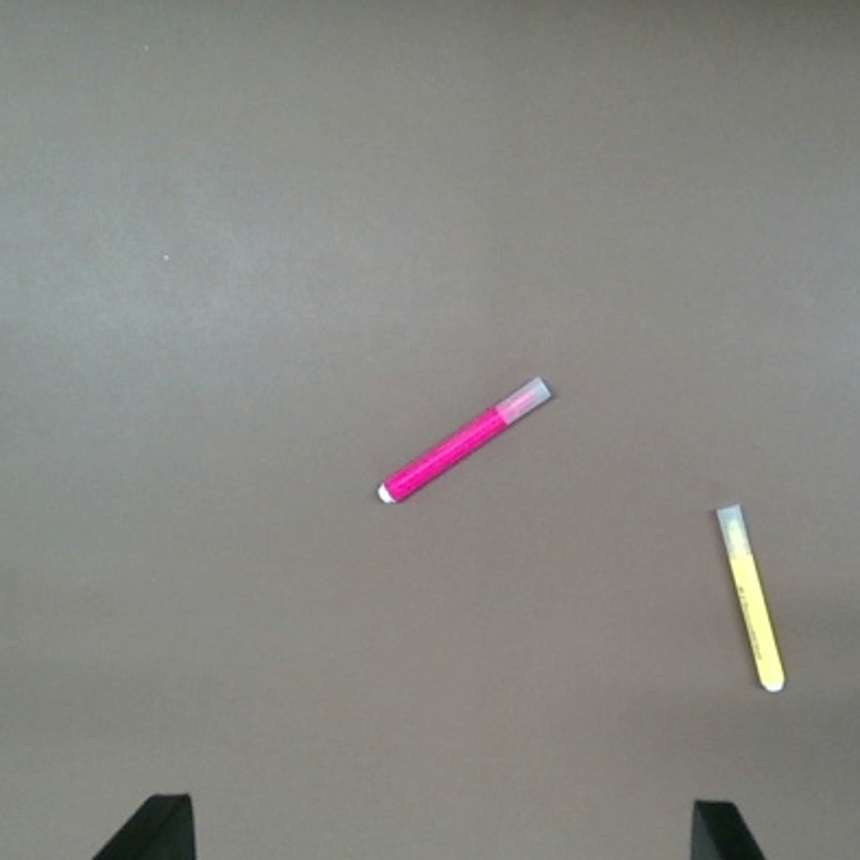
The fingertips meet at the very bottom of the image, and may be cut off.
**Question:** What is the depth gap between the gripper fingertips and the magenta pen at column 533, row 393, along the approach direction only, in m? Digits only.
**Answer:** 0.421

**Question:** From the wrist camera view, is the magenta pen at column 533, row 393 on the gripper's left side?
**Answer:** No

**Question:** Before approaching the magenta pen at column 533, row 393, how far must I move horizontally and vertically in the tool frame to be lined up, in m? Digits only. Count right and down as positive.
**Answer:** [0.032, -0.091]

